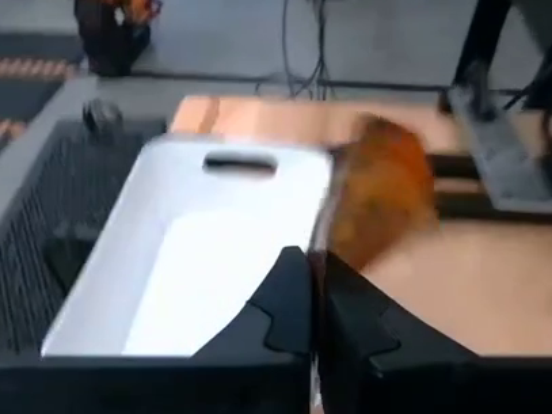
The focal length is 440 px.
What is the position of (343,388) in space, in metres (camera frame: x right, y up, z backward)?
(0.011, -0.030, -0.072)

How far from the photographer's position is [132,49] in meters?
2.237

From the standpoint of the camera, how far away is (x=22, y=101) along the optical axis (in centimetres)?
201.2

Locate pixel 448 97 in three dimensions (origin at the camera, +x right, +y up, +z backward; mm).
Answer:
(190, 122, -487)

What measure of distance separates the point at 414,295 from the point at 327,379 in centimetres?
26.3

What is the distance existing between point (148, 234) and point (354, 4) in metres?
2.929

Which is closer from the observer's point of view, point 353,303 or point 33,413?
point 33,413

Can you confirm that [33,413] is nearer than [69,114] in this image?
Yes

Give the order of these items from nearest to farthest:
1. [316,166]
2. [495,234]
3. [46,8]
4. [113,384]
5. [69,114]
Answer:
[113,384], [316,166], [495,234], [69,114], [46,8]

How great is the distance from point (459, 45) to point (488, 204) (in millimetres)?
2413

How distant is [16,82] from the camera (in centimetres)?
213.1

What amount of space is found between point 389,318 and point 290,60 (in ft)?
7.826

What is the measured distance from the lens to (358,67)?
226.8 cm

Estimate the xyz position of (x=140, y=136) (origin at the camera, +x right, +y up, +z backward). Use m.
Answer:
(-0.287, 0.149, -0.917)

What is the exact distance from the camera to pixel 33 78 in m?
2.164

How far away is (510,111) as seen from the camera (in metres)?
0.455

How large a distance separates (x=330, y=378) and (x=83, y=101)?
2209 millimetres

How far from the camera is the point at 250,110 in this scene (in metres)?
0.494

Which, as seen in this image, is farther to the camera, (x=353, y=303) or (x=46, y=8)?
(x=46, y=8)

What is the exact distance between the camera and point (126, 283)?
0.289 m

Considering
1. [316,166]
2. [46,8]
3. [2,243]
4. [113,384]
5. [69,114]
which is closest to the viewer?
[113,384]

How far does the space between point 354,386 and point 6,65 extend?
272.9 centimetres

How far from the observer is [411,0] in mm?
2904
